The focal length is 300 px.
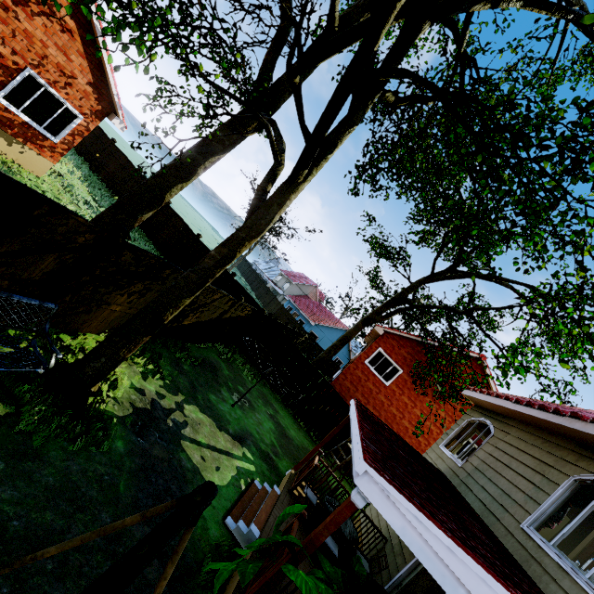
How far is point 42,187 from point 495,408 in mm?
17194

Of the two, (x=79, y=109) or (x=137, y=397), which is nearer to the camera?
(x=137, y=397)

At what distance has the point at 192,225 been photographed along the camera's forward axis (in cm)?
5616

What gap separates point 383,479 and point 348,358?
43.8 m

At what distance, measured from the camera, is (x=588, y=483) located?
514cm

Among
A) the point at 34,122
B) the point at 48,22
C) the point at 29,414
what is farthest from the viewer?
the point at 34,122

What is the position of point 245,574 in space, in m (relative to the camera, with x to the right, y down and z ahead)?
(-0.49, 2.65, 2.84)

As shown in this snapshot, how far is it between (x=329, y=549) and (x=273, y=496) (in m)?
1.60

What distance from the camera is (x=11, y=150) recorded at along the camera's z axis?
10.3 m

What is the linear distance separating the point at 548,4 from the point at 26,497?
416 inches

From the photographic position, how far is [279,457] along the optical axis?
984 centimetres

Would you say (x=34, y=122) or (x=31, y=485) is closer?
(x=31, y=485)

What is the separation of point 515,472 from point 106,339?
8825 millimetres

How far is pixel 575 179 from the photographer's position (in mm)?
3551

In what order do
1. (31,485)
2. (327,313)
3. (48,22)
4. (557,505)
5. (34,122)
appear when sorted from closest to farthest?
(31,485) → (557,505) → (48,22) → (34,122) → (327,313)

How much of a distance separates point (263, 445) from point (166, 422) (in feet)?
13.1

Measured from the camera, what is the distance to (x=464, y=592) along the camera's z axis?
338cm

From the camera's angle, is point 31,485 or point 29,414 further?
point 29,414

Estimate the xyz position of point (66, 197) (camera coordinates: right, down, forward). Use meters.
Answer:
(-8.93, -3.86, 11.50)

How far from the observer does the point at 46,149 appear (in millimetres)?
10969

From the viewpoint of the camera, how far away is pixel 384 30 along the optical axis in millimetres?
3547

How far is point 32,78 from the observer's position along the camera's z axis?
9.38 m

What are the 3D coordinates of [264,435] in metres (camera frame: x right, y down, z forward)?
(-1.12, 4.72, 10.11)
